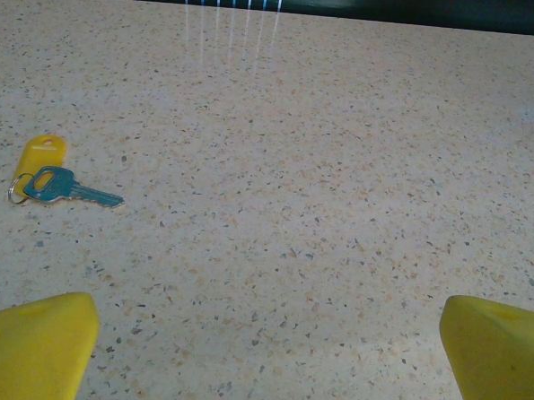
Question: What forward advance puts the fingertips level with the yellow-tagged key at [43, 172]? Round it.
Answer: 11 cm

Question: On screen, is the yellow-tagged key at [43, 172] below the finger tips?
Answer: no

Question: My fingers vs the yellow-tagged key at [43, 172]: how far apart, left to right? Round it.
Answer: 13 cm left

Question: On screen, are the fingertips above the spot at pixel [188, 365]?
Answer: yes

